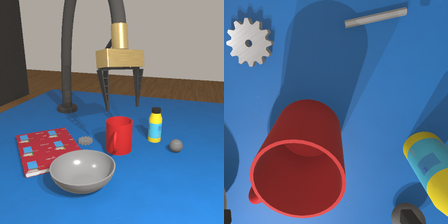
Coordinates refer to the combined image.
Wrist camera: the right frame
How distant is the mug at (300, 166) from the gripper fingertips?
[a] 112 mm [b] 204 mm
[a] 112 mm
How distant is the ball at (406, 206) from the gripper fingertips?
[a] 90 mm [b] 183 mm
[b] 183 mm
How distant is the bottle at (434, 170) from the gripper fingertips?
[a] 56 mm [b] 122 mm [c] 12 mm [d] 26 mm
[b] 122 mm
